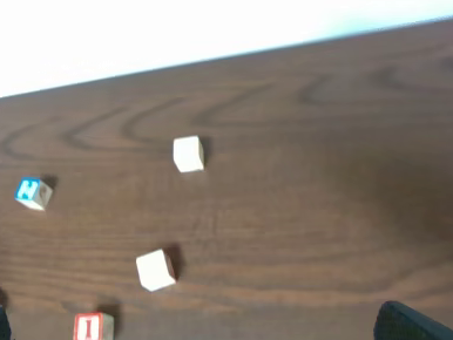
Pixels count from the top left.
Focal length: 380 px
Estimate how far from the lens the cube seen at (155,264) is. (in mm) 399 millimeters.
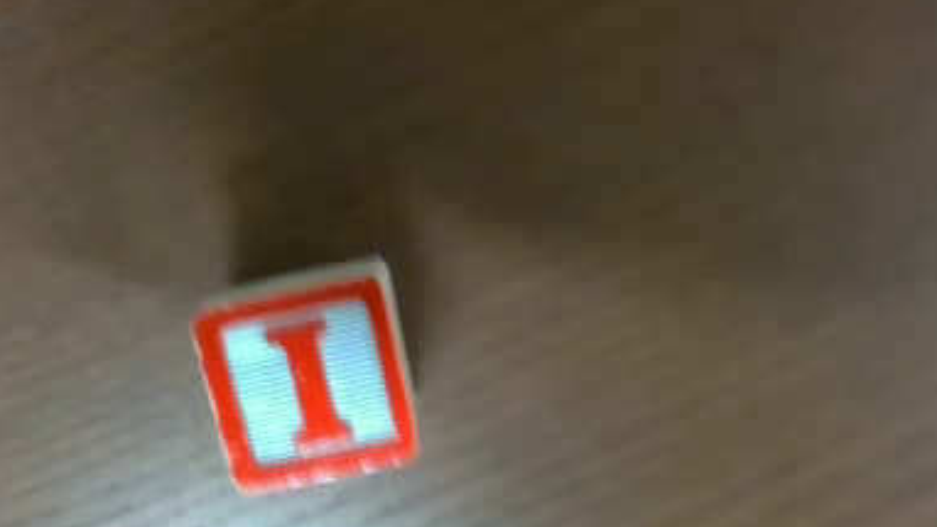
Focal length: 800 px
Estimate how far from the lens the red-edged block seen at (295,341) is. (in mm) 116 millimeters.
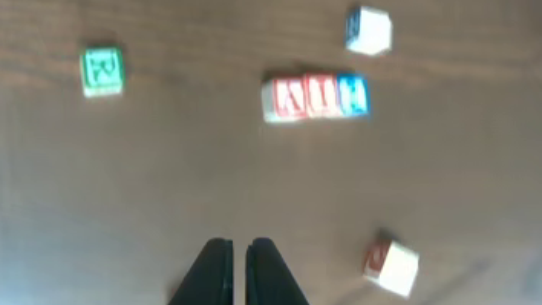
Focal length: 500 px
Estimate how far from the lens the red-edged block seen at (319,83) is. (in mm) 437 millimeters.
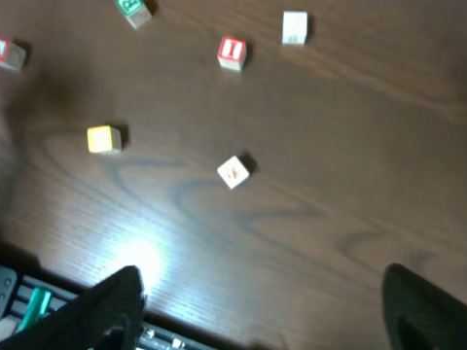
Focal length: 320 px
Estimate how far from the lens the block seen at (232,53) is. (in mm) 406 millimeters.
